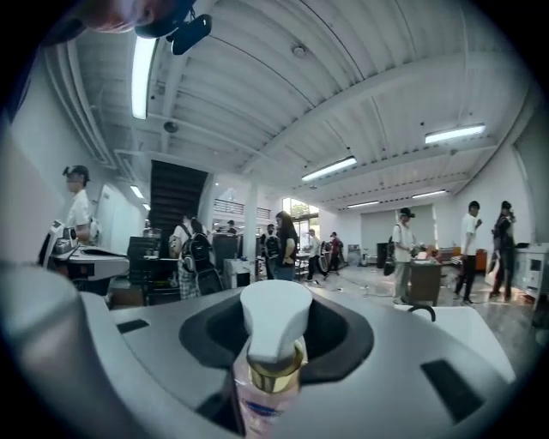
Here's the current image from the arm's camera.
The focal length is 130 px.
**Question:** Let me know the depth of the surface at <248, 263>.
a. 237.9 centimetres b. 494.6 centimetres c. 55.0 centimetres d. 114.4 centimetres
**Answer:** a. 237.9 centimetres

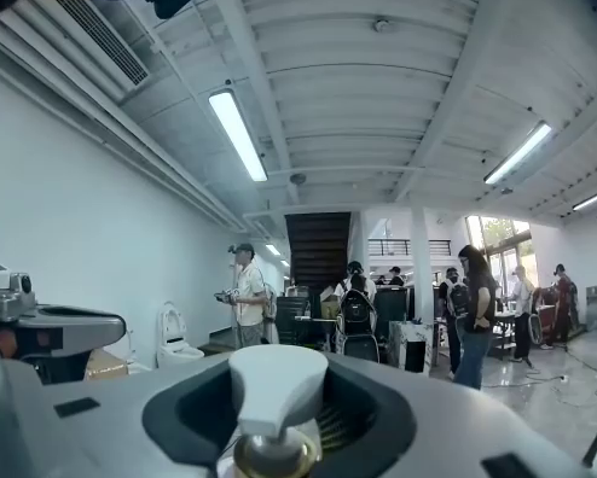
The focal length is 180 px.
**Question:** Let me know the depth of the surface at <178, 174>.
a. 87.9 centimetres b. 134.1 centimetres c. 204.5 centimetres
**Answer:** c. 204.5 centimetres

